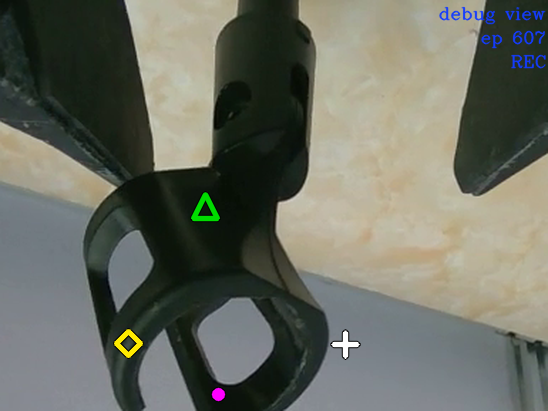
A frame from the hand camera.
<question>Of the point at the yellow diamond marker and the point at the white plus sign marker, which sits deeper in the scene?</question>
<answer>The point at the white plus sign marker is more distant.</answer>
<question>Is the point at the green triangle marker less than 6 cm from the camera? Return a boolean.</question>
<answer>False</answer>
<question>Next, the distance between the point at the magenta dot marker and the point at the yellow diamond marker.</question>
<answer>Roughly 2.5 cm.</answer>
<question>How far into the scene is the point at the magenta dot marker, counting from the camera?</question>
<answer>Roughly 12.0 cm from the viewpoint.</answer>
